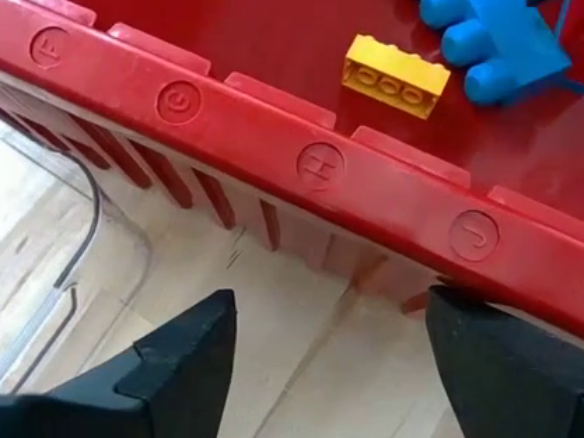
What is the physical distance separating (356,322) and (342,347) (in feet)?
0.058

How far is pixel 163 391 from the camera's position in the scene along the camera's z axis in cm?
6.0

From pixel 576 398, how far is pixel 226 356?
62 millimetres

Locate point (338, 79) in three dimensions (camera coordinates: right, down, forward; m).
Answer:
(0.032, -0.098, 0.320)

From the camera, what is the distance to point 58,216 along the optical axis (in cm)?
30.1

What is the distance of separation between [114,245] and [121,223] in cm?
1.5

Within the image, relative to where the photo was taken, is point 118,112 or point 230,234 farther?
point 230,234

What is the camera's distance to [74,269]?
0.957ft

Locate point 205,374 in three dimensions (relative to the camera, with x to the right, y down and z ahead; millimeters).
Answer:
(-15, 27, 78)

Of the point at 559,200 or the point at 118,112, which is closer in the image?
the point at 118,112

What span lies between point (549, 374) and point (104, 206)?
0.291 meters

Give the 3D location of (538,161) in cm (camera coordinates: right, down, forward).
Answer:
(16.6, -3.9, 30.4)

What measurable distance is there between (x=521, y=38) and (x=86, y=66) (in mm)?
282

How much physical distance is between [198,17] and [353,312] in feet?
0.777

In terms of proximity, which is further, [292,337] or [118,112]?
[292,337]

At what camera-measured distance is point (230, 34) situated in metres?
0.329

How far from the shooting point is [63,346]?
27.9 cm

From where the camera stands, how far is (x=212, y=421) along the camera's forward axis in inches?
3.25

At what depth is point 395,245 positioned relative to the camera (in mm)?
94

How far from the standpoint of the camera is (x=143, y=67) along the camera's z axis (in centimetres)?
10.1

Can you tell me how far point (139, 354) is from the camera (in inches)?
2.75
